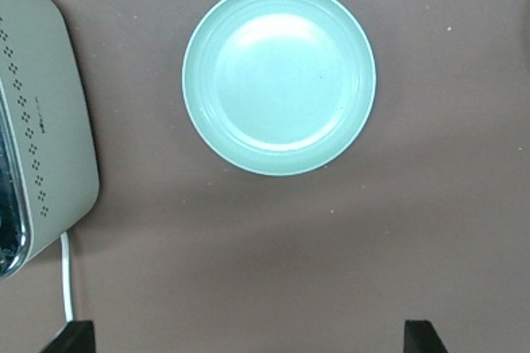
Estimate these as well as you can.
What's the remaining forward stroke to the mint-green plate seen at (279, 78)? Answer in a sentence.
Looking down the gripper's axis, the fingertips are behind the mint-green plate seen at (279, 78) by 40.2 centimetres.
